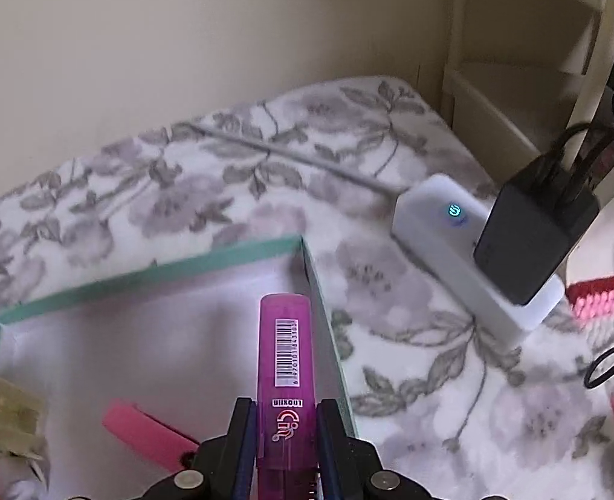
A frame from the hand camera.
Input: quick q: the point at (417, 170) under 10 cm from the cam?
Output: No
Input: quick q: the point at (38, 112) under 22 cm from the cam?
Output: No
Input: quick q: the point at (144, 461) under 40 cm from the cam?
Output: Yes
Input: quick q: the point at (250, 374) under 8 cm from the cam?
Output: No
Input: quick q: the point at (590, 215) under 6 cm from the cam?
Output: No
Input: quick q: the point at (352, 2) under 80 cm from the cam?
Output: Yes
